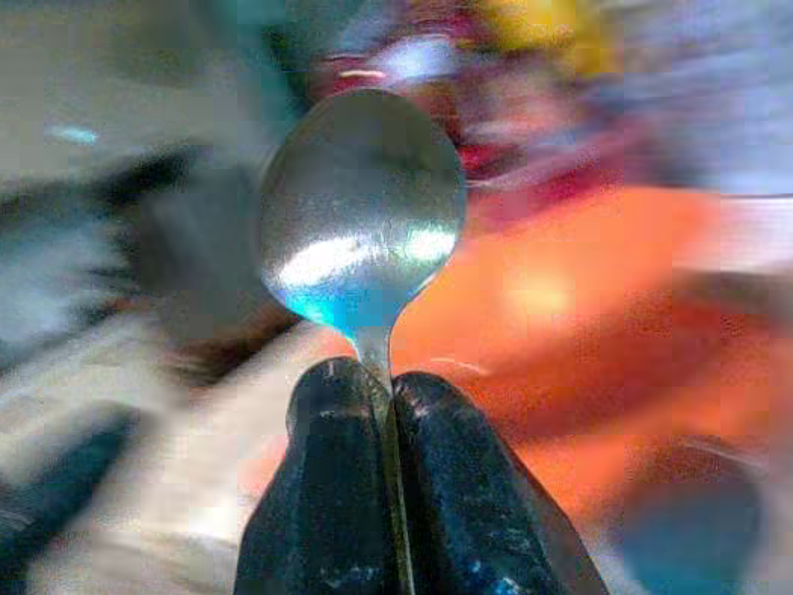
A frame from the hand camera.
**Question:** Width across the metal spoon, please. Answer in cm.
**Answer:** 3.9 cm

